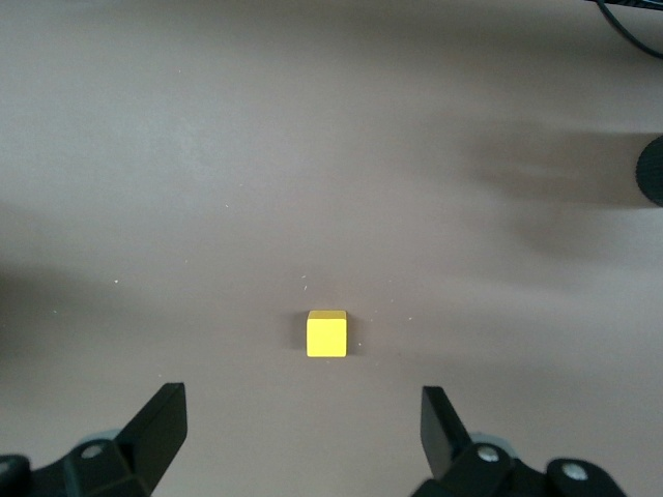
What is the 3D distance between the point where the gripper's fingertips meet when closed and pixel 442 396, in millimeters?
57

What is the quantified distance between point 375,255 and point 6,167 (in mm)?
528

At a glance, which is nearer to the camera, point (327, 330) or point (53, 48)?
point (327, 330)

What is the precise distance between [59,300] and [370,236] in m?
0.452

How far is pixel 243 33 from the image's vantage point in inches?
20.65

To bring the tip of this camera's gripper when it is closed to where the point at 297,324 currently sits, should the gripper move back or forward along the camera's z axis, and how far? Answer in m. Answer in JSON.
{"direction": "forward", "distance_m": 0.393}

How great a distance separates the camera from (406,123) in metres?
0.525

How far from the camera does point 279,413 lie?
57.0 cm

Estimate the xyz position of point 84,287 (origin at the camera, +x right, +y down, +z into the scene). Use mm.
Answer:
(-355, 53, 566)

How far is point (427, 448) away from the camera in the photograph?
136 millimetres

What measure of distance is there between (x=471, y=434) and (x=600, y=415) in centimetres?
17.8

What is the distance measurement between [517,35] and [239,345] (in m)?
0.553

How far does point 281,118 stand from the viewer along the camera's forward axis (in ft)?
1.745

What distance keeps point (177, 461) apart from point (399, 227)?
0.469 m

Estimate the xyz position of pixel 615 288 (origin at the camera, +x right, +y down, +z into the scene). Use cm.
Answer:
(37.7, 5.1, 53.1)

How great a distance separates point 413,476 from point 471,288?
284 millimetres

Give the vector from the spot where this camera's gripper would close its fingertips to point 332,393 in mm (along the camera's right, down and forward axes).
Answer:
(8, 143, 400)

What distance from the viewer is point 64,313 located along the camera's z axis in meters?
0.571

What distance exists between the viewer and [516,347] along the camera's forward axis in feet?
1.789

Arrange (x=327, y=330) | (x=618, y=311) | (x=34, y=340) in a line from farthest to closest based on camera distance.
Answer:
1. (x=34, y=340)
2. (x=618, y=311)
3. (x=327, y=330)

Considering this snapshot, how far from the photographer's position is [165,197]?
1.801ft

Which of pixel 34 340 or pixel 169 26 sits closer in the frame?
pixel 169 26

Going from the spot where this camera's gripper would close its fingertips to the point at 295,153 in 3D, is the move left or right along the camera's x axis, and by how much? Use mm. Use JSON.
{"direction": "left", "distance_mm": 40}

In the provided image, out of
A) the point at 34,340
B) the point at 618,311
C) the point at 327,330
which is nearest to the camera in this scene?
the point at 327,330

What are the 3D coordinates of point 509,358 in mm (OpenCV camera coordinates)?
(240, 149, 547)

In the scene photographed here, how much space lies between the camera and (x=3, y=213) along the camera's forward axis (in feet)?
1.842

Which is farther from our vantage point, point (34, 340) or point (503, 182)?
point (34, 340)
